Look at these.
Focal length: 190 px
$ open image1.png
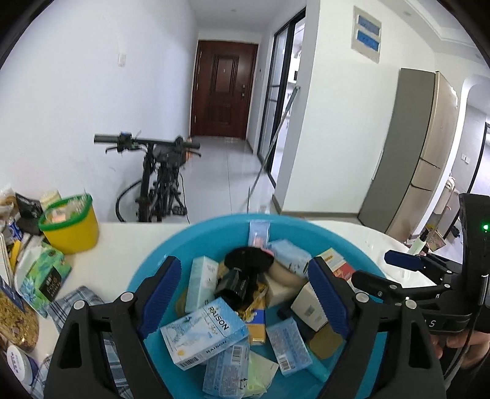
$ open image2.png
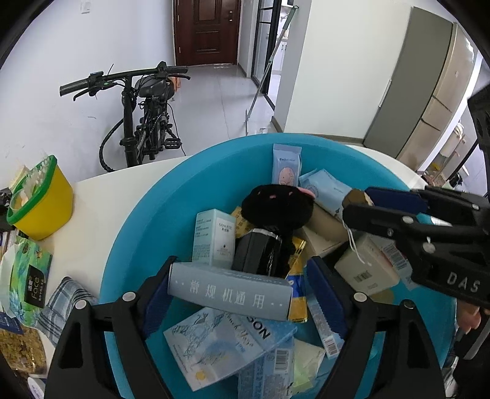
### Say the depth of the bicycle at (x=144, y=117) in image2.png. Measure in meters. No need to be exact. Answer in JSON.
{"value_m": 0.8}

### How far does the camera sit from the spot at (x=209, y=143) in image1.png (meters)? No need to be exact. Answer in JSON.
{"value_m": 3.5}

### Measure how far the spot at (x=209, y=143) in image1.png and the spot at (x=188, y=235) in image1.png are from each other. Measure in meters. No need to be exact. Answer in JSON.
{"value_m": 3.6}

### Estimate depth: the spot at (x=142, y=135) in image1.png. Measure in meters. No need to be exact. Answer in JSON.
{"value_m": 1.3}

